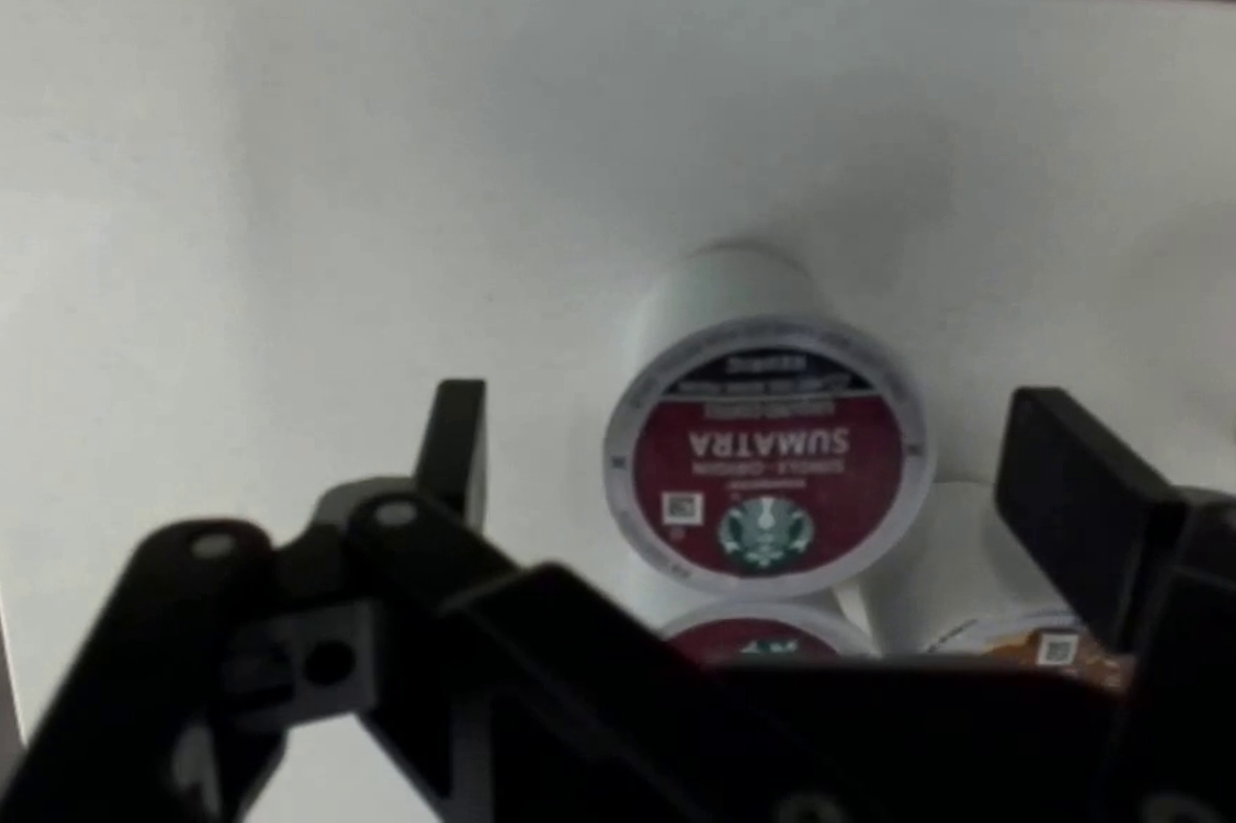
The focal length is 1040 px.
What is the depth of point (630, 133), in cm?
18.2
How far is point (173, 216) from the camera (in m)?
0.189
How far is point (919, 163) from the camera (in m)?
0.185
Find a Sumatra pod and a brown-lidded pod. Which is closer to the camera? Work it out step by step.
Sumatra pod: at (768, 468), depth ≈ 15.7 cm
Brown-lidded pod: at (961, 553), depth ≈ 19.0 cm
Comparison: 15.7 < 19.0
Closer: Sumatra pod
